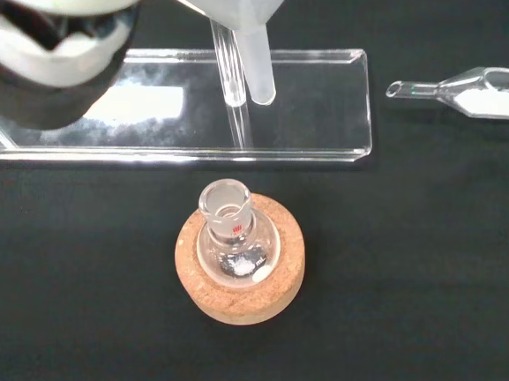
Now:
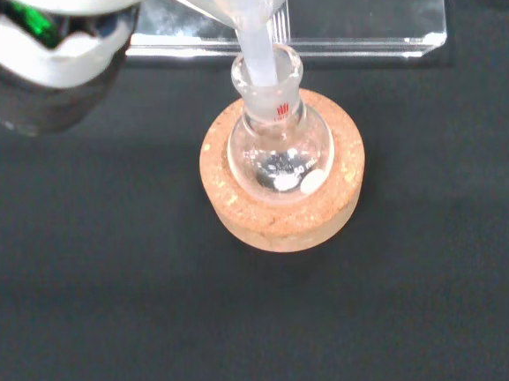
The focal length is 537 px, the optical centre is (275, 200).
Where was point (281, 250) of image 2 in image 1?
[240, 324]
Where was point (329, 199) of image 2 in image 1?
[276, 284]
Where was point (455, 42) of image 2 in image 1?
[379, 150]
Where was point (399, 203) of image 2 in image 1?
[334, 283]
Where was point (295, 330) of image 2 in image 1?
out of view
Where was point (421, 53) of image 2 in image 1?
[352, 159]
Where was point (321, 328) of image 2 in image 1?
out of view
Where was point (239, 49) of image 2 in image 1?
[208, 156]
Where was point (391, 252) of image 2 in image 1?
[327, 324]
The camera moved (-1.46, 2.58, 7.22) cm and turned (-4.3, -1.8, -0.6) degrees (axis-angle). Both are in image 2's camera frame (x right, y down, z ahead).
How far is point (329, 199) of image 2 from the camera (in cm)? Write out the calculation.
Same point in image 1: (276, 284)
Lens distortion: small
Without the rotation = (276, 284) rotated by (4.3, 1.8, 0.6) degrees = (292, 243)
Shift in y = 243 - 199 = 44 px
Pixels from centre = 243 - 200 = 43 px
Depth = (focal length · move down - pixels from centre · move ahead) / shift = (537 · 2.58 - 43 · 7.22) / 44 = (1385.46 - 310.46) / 44 = 1075 / 44 = 24.4 cm
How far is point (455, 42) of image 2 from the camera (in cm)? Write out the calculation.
Same point in image 1: (379, 150)
Lens distortion: small
Without the rotation = (379, 150) rotated by (4.3, 1.8, 0.6) degrees = (398, 110)
Shift in y = 110 - 42 = 68 px
Pixels from centre = 110 - 200 = -90 px
Depth = (focal length · move down - pixels from centre · move ahead) / shift = (537 · 2.58 - (-90) · 7.22) / 68 = (1385.46 - (-649.8)) / 68 = 2035.26 / 68 = 29.9 cm
